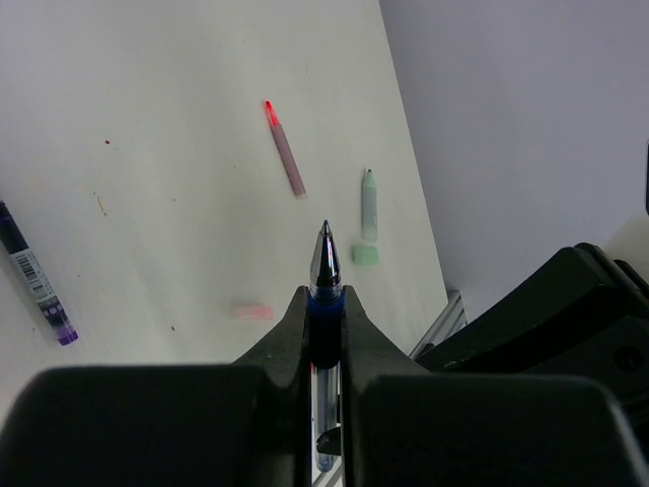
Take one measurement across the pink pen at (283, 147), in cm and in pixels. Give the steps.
Physical size ≈ 10.4 cm
Endpoints: (266, 100), (301, 196)
Size in pixels = √((301 − 266)² + (196 − 100)²) = 102 px
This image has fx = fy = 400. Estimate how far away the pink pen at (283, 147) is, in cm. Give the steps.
Distance from the camera = focal length × physical size ÷ size in pixels = 400 × 10.4 ÷ 102 = 40.8 cm
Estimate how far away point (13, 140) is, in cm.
22.3
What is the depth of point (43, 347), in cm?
22.1
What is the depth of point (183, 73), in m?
0.326
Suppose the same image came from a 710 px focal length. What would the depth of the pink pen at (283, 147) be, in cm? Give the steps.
Distance from the camera = focal length × physical size ÷ size in pixels = 710 × 10.4 ÷ 102 = 72.4 cm
